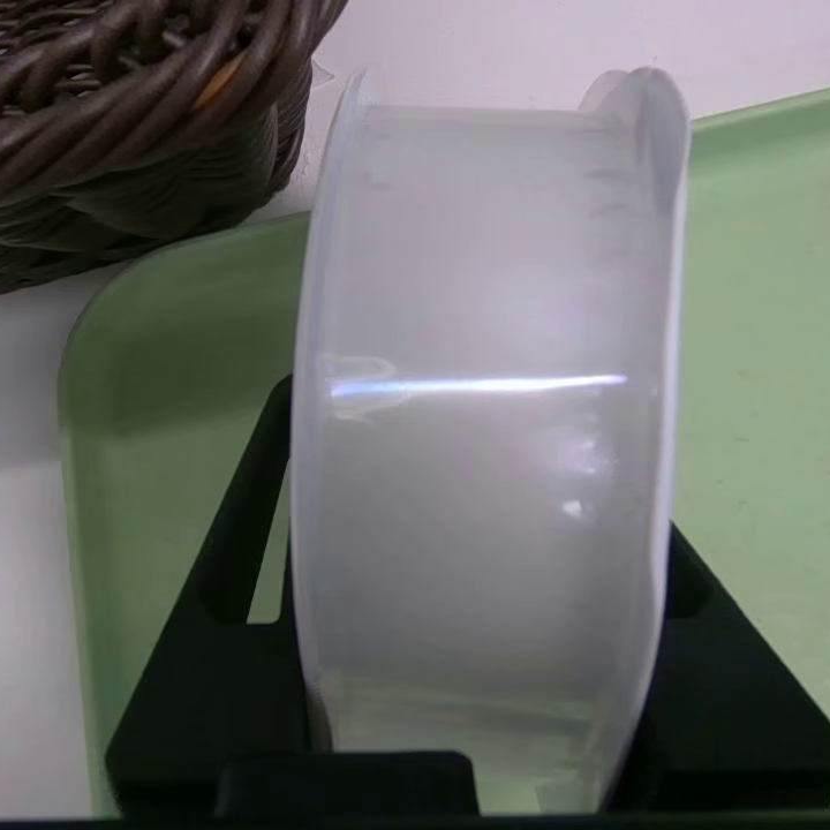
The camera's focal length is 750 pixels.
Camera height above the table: 17.2 centimetres
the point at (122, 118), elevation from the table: 9.9 centimetres
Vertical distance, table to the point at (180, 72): 10.0 centimetres
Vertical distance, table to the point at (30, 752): 0.0 centimetres
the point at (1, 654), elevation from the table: 0.0 centimetres
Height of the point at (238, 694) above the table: 9.8 centimetres
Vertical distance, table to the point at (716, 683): 9.1 centimetres
